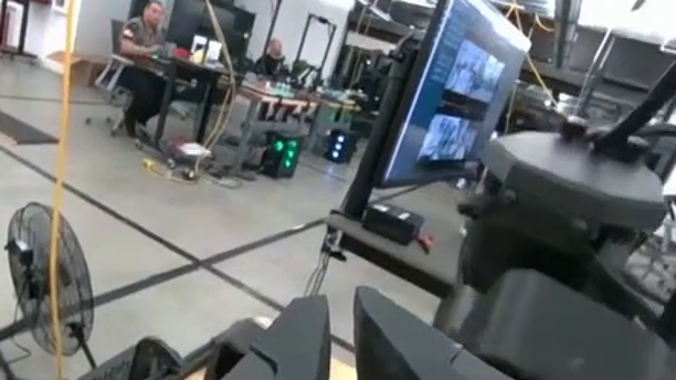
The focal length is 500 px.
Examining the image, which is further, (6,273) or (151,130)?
(151,130)

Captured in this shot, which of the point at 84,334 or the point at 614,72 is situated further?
the point at 614,72

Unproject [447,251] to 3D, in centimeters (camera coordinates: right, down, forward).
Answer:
(25.3, 14.4, 117.9)

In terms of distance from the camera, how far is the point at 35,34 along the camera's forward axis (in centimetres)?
571.6

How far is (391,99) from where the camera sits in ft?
3.540

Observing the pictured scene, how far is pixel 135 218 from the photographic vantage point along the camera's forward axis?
123.23 inches

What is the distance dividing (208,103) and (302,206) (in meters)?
1.409

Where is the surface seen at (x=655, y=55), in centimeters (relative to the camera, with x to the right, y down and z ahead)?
(285.9, -120.8, 482.6)

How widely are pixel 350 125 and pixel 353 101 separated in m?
0.465

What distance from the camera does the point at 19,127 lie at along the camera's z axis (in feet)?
12.773

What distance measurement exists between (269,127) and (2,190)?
2906 millimetres

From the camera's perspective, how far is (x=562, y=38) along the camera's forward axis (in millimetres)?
4966

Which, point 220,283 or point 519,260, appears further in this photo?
point 220,283

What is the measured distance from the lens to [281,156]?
538.7cm

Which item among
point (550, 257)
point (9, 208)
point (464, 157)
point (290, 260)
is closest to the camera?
point (550, 257)

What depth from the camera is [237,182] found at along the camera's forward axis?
183.08 inches

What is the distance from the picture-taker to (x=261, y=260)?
3225mm

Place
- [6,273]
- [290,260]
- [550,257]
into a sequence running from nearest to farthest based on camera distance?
[550,257] → [6,273] → [290,260]

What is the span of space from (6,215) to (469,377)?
3.109 meters

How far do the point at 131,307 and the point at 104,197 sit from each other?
1322mm

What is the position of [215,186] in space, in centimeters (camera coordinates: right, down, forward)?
(-108.6, -2.5, 429.8)

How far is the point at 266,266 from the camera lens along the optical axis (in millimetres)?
3176

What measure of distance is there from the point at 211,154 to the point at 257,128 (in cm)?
62.2
